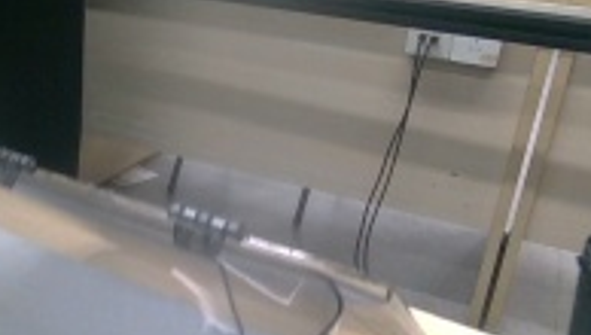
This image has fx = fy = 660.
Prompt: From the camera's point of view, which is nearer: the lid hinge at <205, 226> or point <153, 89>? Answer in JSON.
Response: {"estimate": "lid hinge at <205, 226>"}

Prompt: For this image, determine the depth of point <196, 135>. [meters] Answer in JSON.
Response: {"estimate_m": 1.643}

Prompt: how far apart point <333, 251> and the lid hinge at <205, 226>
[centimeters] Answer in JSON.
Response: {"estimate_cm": 156.1}

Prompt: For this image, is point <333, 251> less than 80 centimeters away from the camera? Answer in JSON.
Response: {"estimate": false}

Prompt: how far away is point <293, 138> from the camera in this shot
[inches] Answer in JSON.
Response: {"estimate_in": 60.4}

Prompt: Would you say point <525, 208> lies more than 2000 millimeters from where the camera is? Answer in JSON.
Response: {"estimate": false}

